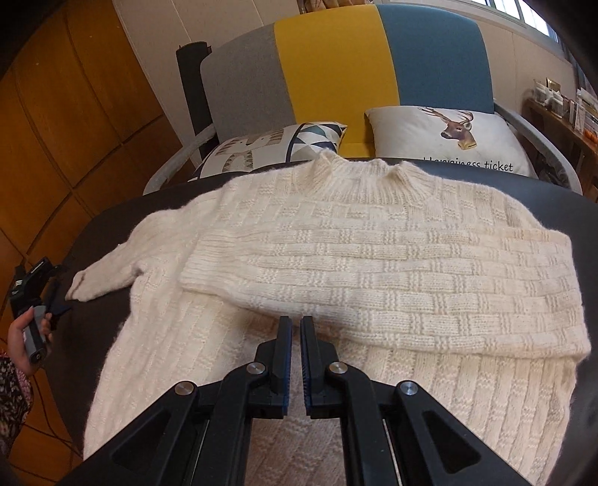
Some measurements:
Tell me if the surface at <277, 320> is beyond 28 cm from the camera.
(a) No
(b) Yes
a
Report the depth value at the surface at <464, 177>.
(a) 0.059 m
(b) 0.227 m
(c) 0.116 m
b
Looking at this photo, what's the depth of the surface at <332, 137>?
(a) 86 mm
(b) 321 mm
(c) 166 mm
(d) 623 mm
d
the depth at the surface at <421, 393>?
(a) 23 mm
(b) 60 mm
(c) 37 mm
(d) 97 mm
b
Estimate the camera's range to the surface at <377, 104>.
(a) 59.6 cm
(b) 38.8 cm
a
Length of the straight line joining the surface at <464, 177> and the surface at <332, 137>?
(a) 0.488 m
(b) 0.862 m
a
